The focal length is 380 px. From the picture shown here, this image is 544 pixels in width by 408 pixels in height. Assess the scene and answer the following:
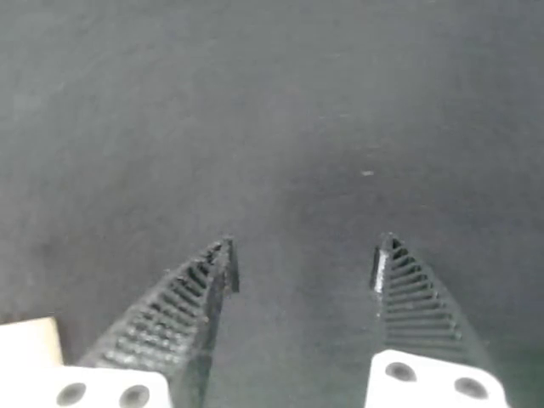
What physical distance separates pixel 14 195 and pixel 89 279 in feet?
0.159

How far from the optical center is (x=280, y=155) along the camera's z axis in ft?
0.513

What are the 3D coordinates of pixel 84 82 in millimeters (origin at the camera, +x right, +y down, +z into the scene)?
(-77, -49, 163)

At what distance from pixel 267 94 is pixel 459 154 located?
7.9 centimetres

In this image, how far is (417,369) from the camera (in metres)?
0.074

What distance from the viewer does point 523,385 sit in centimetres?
14.8

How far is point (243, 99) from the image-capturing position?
15.8cm

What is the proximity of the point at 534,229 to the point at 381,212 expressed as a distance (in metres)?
0.058

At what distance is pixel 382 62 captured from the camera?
154mm

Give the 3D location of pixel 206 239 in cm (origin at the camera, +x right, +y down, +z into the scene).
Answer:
(-2.5, 1.7, 15.8)

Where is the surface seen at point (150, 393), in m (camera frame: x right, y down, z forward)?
(-0.022, 0.036, 0.072)

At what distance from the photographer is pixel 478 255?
150 mm

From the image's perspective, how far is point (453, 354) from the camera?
82 millimetres

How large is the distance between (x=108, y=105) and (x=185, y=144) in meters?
0.037

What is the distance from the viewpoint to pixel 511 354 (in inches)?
5.83

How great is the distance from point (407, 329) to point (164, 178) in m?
0.110

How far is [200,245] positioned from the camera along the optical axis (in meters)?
0.158

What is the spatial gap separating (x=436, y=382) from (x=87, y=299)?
13.9 cm
